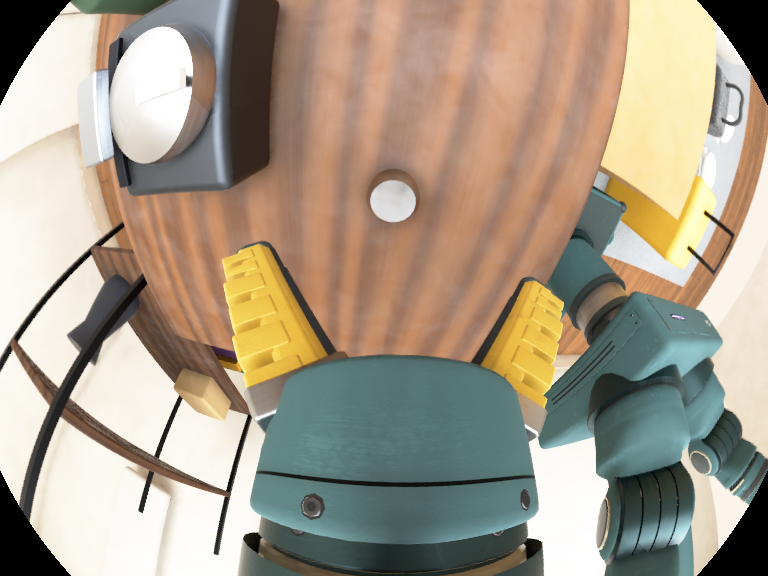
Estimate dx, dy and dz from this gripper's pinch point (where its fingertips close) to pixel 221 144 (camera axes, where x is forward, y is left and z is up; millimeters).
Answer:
(3, 109, 88)

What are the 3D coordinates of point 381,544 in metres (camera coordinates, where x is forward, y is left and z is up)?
(0.023, 0.000, -0.036)

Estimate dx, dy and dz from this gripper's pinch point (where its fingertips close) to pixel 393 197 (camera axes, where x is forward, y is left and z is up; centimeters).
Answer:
(7.5, -0.1, 6.9)

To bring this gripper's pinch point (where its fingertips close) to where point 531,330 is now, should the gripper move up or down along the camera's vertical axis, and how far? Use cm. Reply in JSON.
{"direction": "down", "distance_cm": 1.7}

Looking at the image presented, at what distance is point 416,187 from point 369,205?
1.60 inches

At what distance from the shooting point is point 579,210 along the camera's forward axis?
0.20 metres

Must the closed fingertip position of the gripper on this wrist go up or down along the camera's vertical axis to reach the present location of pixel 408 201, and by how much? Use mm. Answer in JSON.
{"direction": "up", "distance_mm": 67}

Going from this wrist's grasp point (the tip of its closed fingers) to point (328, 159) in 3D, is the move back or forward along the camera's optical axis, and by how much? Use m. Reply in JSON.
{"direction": "forward", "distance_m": 0.078}

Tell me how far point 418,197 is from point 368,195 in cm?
4.0

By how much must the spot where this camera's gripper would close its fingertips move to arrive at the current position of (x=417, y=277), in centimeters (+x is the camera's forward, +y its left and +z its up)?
(15.4, -2.9, 0.9)

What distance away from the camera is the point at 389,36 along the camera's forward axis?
127 mm

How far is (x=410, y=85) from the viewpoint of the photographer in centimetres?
15.4

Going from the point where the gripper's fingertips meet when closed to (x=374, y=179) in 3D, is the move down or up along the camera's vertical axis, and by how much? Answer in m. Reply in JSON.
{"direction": "up", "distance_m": 0.086}

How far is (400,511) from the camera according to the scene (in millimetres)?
25

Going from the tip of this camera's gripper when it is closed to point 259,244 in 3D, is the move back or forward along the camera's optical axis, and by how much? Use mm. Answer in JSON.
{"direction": "back", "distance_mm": 18}

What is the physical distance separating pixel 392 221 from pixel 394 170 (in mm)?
43

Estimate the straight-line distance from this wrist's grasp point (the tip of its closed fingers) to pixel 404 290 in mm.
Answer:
167

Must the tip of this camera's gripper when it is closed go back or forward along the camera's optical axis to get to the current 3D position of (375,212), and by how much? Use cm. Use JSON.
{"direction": "forward", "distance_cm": 8.4}

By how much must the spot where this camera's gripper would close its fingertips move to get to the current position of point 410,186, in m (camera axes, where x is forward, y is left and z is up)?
(0.069, -0.014, 0.077)

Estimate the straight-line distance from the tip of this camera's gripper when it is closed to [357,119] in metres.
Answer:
0.15
